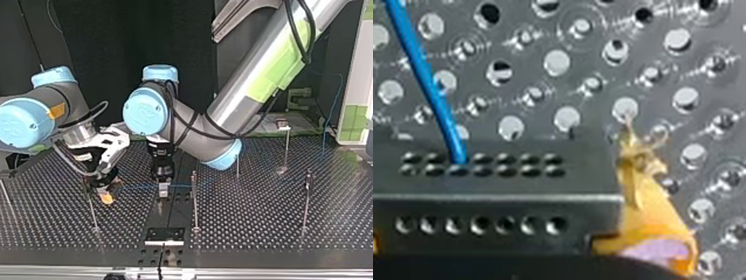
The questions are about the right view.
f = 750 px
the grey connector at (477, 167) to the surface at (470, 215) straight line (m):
0.01
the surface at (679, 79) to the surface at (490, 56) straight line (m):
0.06
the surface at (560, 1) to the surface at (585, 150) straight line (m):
0.13
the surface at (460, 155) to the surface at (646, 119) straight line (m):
0.15
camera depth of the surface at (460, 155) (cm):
12
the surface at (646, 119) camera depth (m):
0.26
